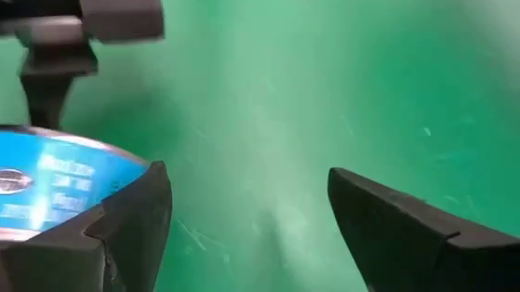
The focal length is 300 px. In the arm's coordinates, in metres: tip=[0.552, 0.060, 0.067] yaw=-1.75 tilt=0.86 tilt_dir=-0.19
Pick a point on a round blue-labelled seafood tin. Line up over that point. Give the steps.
Round blue-labelled seafood tin: pixel (16, 177)
Spot straight below the gripper: (246, 212)
Offset right in the picture ≈ -0.076 m
Offset up in the picture ≈ -0.006 m, after correcting for the viewing angle (in raw pixels, the point is above the landing spot)
Picture right, in the arm's axes = (cos(yaw), sin(yaw)) = (cos(-1.75), sin(-1.75)) = (-0.178, -0.984)
Picture up, in the arm's axes = (-sin(yaw), cos(yaw)) = (0.984, -0.178)
Move = offset right × picture right + offset up × picture up = -0.076 × (-0.178, -0.984) + (-0.006) × (0.984, -0.178) = (0.008, 0.076) m
Goal = tip + move = (0.552, 0.060) + (0.008, 0.076) = (0.560, 0.136) m
Distance to move = √(0.008² + 0.076²) = 0.076 m
Lined up before moving (within 0.02 m)? 0.076 ≥ 0.02, so no
